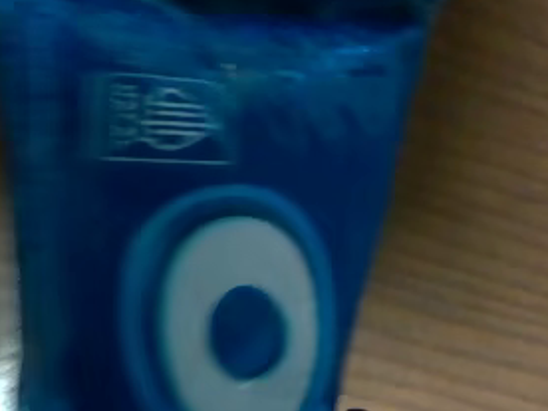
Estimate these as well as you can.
In this image, is point column 545, row 394 over 10cm away from the camera? (yes/no) Yes
how far between point column 545, row 394 and point column 513, row 314 About 2.1cm
how far apart point column 477, row 324 and point column 483, row 280 About 0.9cm
Which has the larger depth value, point column 328, row 38 or point column 513, row 314? Point column 513, row 314
